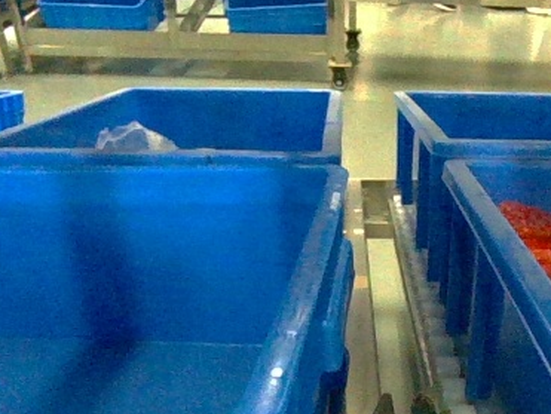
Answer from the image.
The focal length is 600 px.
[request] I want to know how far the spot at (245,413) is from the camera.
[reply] Approx. 17.5 cm.
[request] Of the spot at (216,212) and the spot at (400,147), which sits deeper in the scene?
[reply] The spot at (400,147).
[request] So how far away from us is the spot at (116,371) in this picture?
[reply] Approx. 50.7 cm.
